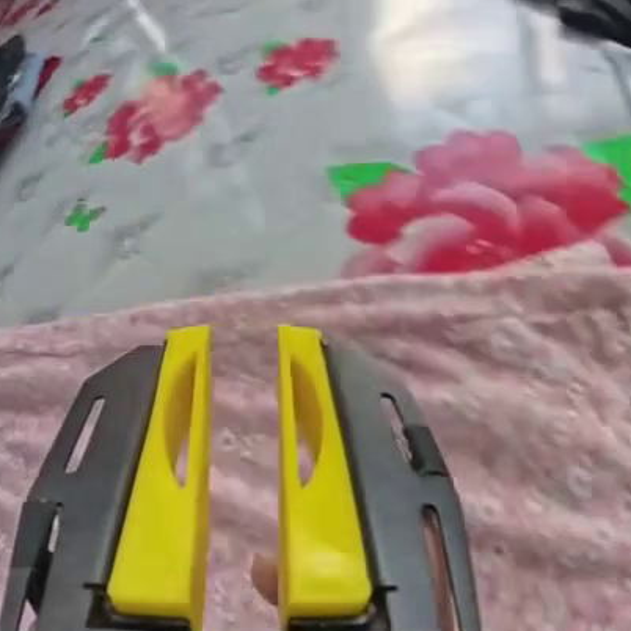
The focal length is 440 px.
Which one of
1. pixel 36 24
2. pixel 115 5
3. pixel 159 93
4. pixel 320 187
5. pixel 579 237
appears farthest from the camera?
pixel 36 24

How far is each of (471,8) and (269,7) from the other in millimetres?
261

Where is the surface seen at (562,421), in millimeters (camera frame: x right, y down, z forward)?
(149, 59, 243)

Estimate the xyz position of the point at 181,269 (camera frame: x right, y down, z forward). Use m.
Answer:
(-0.116, -0.041, 0.373)

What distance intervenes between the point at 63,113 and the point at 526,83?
2.019 feet

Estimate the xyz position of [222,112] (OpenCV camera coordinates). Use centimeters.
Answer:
(-9.3, -22.1, 44.6)

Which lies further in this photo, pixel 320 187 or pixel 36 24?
pixel 36 24

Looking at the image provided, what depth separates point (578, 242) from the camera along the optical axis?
291 mm

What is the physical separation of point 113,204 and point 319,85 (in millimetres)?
251

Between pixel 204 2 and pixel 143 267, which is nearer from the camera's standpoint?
pixel 143 267

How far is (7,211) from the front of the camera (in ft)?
1.669

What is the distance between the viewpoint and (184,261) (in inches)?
14.85

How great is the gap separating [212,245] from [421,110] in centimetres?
22.2

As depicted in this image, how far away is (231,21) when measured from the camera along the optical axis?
1.723 ft

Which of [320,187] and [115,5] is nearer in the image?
[320,187]

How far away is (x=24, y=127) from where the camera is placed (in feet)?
1.950

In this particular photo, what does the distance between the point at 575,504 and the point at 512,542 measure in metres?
0.043

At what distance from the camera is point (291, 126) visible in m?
0.408

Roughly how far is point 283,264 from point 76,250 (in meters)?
0.246

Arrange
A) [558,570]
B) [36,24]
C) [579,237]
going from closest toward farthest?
[558,570] → [579,237] → [36,24]

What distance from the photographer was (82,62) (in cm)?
62.5

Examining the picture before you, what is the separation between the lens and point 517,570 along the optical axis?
0.221 meters

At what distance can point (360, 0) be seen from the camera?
0.466m
